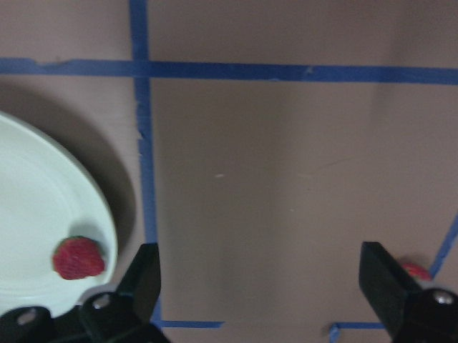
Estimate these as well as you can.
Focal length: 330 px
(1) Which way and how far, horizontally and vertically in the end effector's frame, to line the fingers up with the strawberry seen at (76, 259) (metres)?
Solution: left by 0.124, then down by 0.039
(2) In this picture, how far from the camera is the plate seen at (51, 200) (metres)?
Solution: 0.233
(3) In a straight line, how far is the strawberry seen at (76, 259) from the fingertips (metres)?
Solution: 0.145
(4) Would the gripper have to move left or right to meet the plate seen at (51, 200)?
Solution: left
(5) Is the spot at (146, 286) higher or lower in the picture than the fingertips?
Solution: lower
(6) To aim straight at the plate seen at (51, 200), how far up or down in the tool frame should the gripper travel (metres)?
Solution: up by 0.002
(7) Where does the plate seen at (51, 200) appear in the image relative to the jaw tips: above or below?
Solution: above
